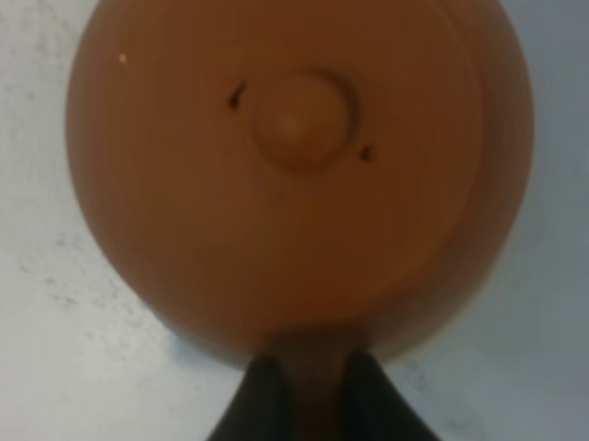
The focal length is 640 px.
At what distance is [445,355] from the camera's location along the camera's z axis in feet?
0.589

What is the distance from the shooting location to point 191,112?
0.413 ft

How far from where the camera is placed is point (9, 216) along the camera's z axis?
0.179m

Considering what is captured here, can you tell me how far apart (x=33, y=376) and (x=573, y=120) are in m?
0.163

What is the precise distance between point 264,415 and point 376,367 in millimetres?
24

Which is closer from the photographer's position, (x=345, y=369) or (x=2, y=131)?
(x=345, y=369)

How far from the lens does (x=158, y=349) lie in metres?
0.180

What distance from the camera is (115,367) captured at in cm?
18.0

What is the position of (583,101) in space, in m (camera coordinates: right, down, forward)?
(0.077, -0.032, 0.176)

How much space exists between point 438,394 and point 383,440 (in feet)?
0.327

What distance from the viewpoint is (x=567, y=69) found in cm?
17.5

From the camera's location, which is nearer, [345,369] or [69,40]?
[345,369]

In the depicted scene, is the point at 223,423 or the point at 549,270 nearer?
the point at 223,423

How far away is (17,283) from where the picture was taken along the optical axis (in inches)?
7.07

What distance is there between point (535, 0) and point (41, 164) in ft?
0.461

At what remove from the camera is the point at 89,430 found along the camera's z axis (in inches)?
7.12

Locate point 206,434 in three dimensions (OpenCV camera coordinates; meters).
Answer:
(-0.025, 0.060, 0.181)

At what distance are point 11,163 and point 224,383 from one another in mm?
85

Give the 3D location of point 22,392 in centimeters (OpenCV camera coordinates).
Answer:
(-7.6, 4.8, 18.1)

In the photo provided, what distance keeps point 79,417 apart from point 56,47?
103 millimetres

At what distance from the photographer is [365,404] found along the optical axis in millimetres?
96
